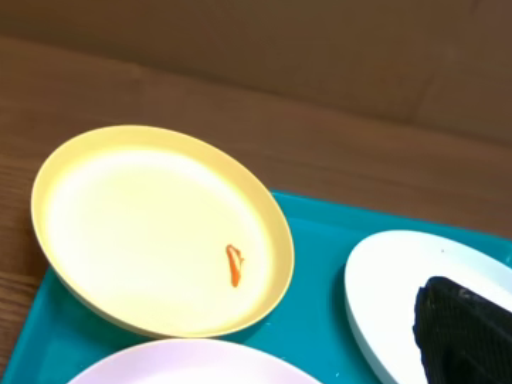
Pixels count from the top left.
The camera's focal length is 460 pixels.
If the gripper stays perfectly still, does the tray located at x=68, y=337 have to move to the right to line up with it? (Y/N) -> Y
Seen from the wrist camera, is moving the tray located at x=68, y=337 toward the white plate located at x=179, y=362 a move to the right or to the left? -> Right
